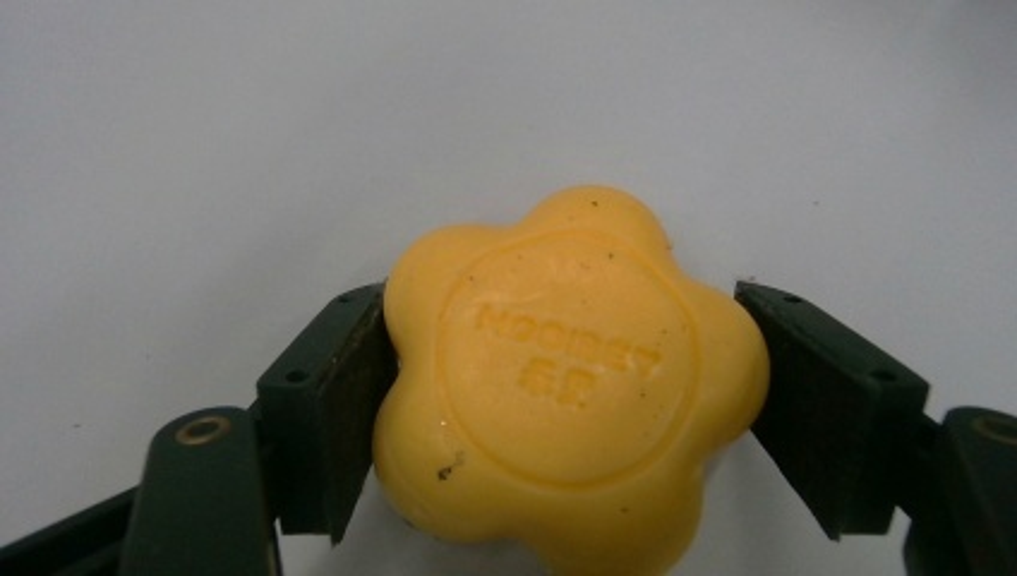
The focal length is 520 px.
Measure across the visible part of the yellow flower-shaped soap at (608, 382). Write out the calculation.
Real size ≈ 5.2 cm
Edges: (401, 368), (762, 393)
Apparent size = √((762 − 401)² + (393 − 368)²) = 362 px
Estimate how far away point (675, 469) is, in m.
0.067
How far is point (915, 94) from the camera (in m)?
0.137
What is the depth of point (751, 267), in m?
0.120
